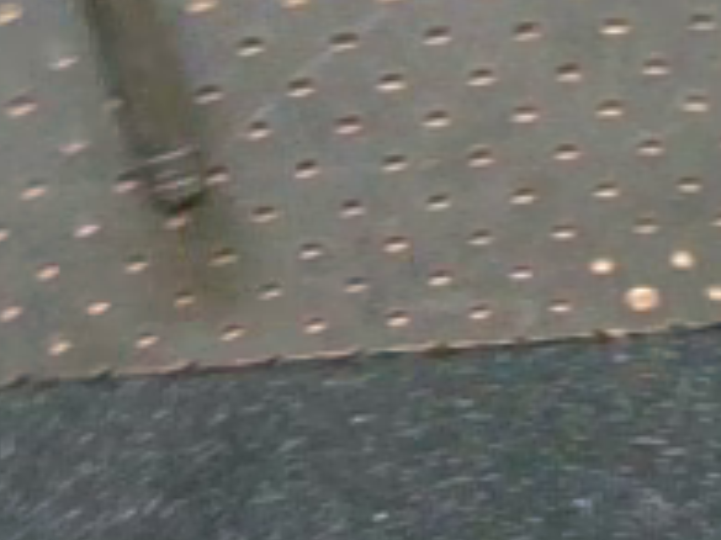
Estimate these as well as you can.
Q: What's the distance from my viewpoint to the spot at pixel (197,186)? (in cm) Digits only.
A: 35.1
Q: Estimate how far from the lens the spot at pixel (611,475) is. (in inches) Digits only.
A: 13.1
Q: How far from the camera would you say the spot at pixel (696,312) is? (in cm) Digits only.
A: 38.7
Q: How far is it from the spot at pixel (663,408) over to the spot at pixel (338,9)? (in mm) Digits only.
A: 150
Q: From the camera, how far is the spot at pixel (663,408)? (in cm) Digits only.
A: 35.7
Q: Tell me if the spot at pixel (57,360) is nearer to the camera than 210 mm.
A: no
